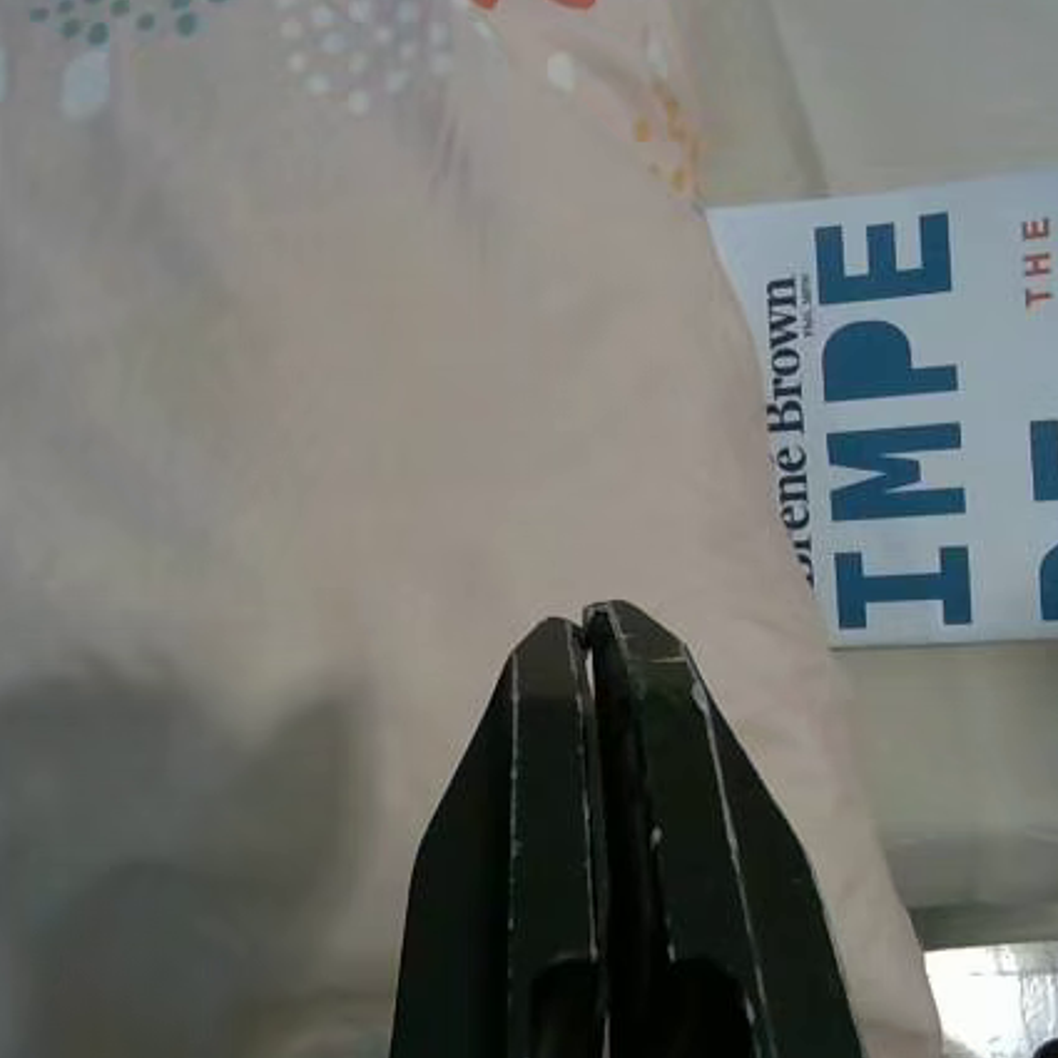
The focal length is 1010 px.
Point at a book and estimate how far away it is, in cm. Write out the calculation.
Pixel: (1029, 414)
Edges: (1006, 177), (1029, 637)
Apparent size = √((1029 - 1006)² + (637 - 177)²) = 461 px
True size ≈ 14.6 cm
Depth = focal length × true size / apparent size = 1010 × 14.6 / 461 = 32.0 cm
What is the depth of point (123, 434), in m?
0.248
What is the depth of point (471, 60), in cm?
29.3
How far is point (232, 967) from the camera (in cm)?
23.6
